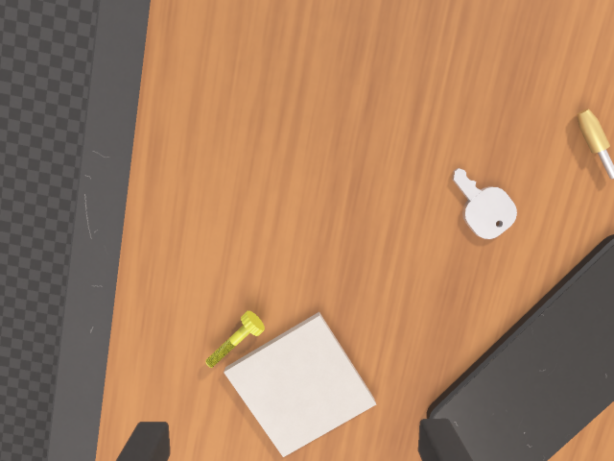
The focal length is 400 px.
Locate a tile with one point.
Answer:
[300,385]

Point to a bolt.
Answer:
[237,337]

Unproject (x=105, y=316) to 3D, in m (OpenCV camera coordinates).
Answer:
(-0.116, 0.049, 0.228)

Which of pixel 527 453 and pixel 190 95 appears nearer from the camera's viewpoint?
pixel 190 95

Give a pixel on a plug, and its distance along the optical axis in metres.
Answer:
(596,138), 0.209 metres

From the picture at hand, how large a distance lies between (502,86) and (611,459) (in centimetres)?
23.9

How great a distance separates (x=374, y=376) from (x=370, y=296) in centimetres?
4.9

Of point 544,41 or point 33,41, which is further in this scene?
point 33,41

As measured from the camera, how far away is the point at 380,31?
0.21 metres

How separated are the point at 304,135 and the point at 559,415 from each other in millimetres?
220

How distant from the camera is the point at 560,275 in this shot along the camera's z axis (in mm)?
229

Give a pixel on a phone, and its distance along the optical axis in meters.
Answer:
[541,371], 0.230 meters

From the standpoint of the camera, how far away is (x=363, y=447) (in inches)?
9.60

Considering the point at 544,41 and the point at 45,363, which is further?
the point at 45,363

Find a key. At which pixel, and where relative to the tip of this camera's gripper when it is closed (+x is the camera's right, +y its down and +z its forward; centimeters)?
(484, 206), offset (10.1, -7.3, 10.3)

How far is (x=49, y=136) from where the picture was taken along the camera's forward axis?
976 mm

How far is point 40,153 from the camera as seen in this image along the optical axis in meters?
0.98

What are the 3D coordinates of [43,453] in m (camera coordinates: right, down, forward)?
(-0.736, 0.624, 1.111)

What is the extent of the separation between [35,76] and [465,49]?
42.61 inches

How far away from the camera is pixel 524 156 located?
218 millimetres

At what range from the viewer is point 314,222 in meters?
0.22

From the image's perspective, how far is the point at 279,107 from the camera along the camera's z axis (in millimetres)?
211
